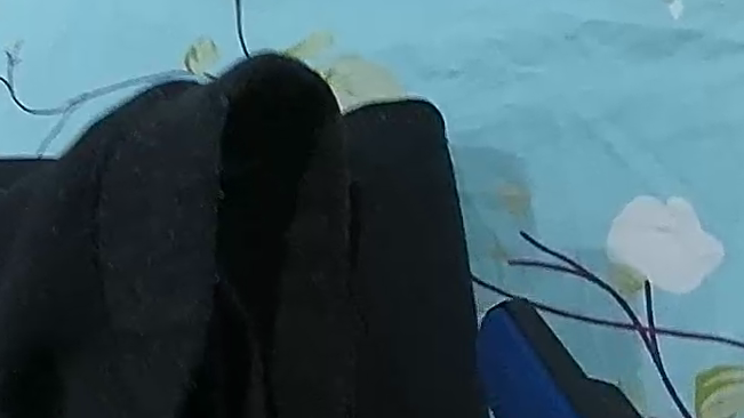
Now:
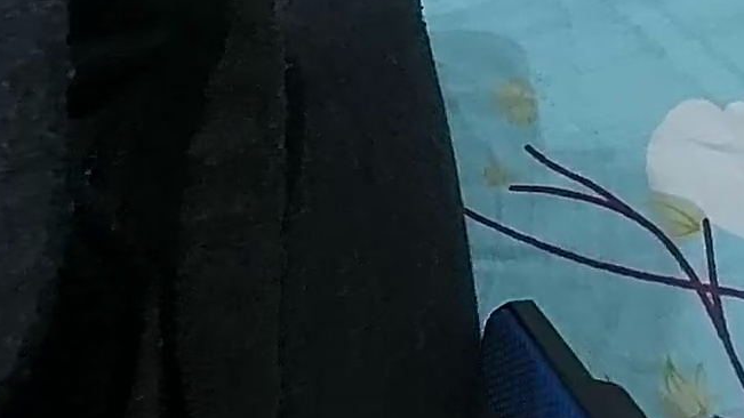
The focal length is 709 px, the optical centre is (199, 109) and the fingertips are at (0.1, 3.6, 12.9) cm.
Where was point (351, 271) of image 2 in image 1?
[393, 318]
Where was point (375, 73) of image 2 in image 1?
[412, 184]
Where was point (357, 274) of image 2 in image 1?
[397, 321]
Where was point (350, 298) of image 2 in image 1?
[392, 337]
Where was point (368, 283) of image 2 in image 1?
[404, 327]
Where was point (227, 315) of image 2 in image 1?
[309, 349]
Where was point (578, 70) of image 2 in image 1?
[561, 175]
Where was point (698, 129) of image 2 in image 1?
[646, 217]
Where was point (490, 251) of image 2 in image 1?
[490, 306]
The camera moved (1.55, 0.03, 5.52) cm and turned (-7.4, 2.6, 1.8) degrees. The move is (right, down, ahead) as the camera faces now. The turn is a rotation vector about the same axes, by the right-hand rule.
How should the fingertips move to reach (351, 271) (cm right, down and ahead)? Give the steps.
In image 1: (393, 318)
Lens distortion: too large to triangulate
Depth ≈ 11.7 cm
Right of the camera ≈ 2.6 cm
Down from the camera ≈ 2.8 cm
Offset = (right, down, depth) - fingertips = (2.6, 2.8, 11.7) - (0.1, 3.6, 12.9) = (2.5, -0.8, -1.2) cm
Between the fingers? maybe
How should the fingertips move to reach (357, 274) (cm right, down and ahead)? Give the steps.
In image 1: (397, 321)
Lens distortion: too large to triangulate
Depth ≈ 11.6 cm
Right of the camera ≈ 2.7 cm
Down from the camera ≈ 2.8 cm
Offset = (right, down, depth) - fingertips = (2.7, 2.8, 11.6) - (0.1, 3.6, 12.9) = (2.6, -0.8, -1.3) cm
Between the fingers? maybe
